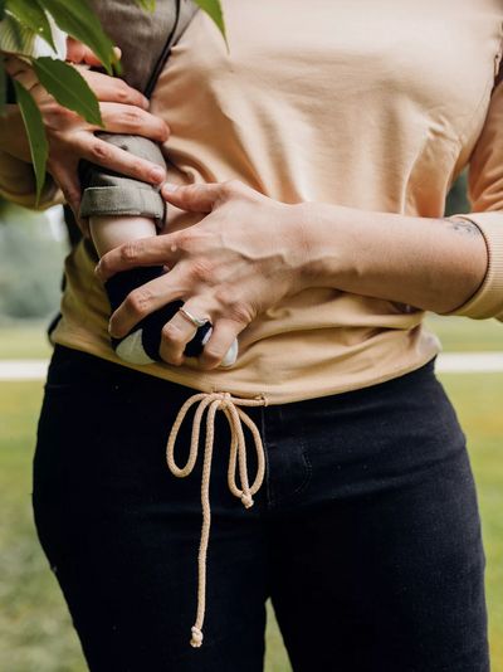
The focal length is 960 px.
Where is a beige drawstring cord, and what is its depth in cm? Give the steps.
Pixel: (206, 468)
Edge pixels: (196, 647), (224, 393)
Size in the image = sqrt((224 - 196)^2 + (647 - 393)^2) = 256 px
Actual size: about 19.5 cm
Distance from the camera = focal length * actual size / size in the image = 960 * 19.5 / 256 = 73.1 cm
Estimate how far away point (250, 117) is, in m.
0.761
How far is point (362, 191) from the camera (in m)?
0.771
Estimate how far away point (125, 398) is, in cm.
76.4
